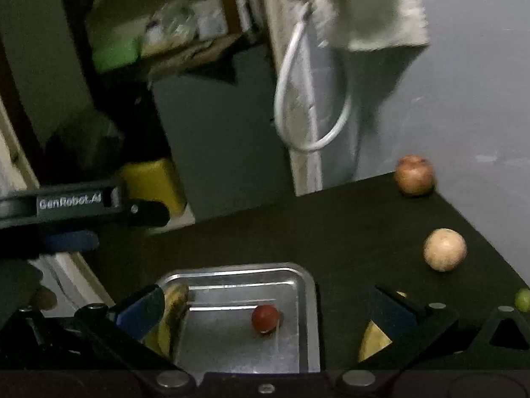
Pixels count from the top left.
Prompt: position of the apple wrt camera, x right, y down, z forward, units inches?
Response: (8.7, -2.1, 17.1)

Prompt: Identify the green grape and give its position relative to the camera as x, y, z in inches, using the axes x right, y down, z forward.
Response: (11.6, 4.0, 10.3)

